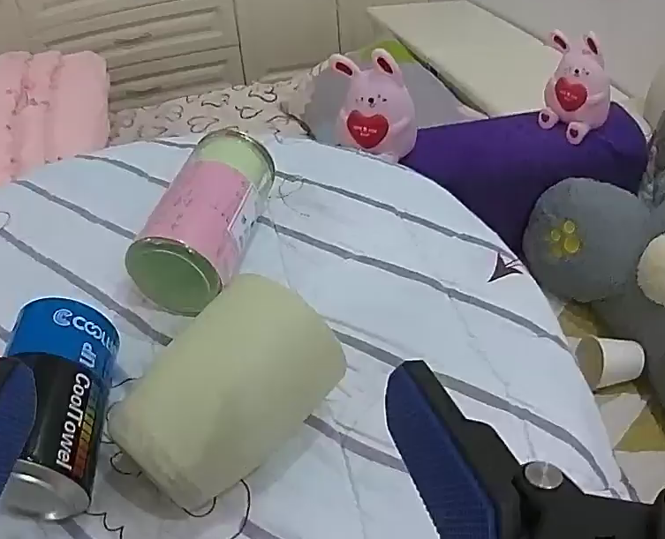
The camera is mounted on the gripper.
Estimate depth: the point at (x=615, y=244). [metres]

0.691 metres

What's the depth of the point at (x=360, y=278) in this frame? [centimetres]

36.8 centimetres

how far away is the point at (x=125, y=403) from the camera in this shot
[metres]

0.227 metres

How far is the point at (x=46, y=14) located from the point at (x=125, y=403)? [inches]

75.4 inches

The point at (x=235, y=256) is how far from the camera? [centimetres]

34.6 centimetres

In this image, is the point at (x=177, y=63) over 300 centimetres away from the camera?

No

